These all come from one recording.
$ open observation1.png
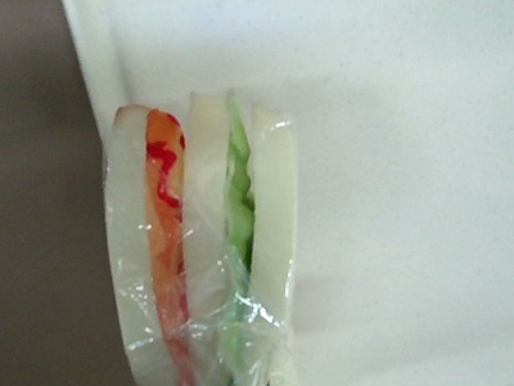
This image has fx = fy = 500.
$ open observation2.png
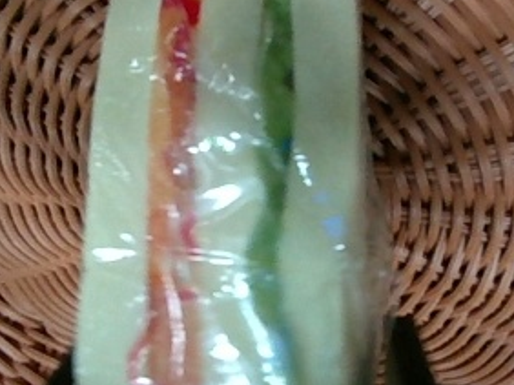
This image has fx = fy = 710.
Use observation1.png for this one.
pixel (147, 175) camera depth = 125 mm
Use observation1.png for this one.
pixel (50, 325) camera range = 221 mm
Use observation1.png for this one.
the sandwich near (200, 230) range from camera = 124 mm
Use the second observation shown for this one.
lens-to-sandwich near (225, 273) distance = 124 mm
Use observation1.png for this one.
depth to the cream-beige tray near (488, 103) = 197 mm
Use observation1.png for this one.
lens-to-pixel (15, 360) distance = 226 mm
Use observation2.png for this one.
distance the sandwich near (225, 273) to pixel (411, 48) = 70 mm
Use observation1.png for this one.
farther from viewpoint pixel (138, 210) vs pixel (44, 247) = pixel (44, 247)
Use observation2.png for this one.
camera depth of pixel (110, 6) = 133 mm
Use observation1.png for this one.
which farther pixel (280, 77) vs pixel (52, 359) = pixel (52, 359)
